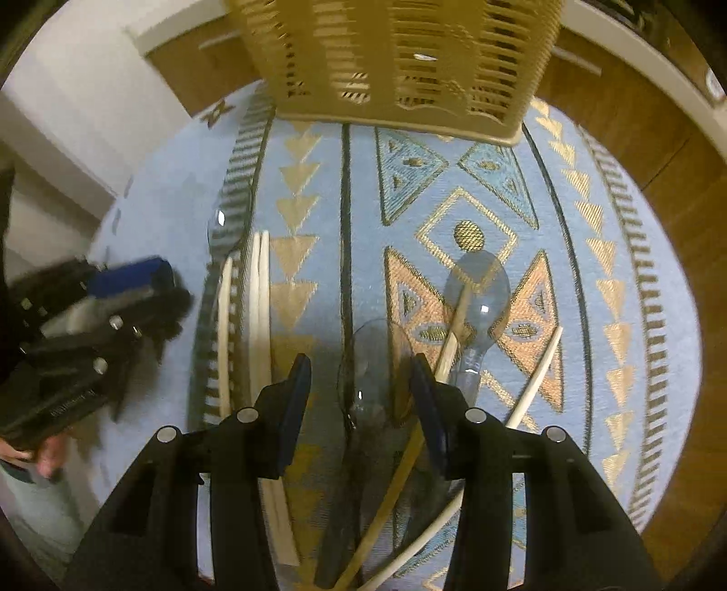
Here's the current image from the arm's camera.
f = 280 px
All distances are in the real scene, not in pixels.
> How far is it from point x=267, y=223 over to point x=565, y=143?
9.0 inches
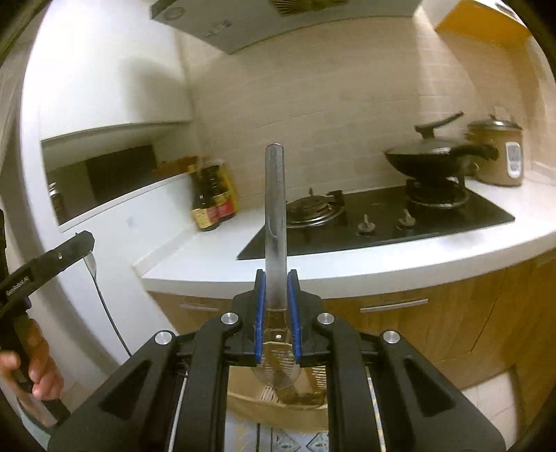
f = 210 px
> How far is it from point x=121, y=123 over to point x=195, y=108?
18.4 inches
